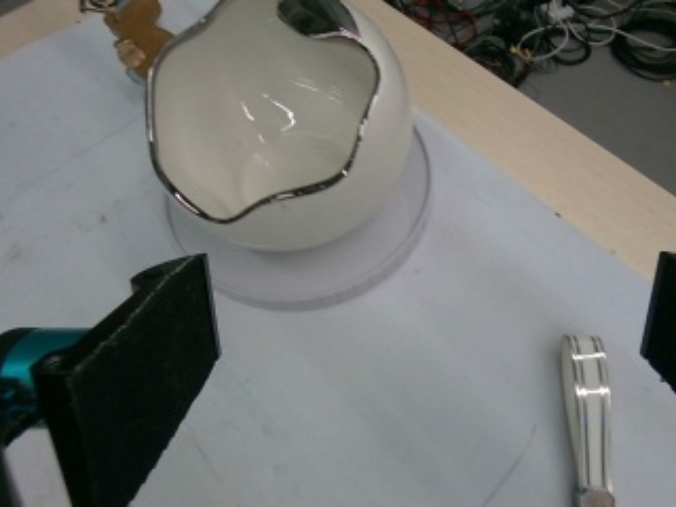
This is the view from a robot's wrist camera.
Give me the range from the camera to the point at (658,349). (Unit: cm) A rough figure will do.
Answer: 8
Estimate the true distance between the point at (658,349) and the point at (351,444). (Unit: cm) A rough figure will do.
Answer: 18
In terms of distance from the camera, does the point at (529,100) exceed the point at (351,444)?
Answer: yes
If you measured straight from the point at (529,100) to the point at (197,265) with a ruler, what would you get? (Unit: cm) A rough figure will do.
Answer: 33
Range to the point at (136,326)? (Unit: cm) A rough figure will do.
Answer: 7
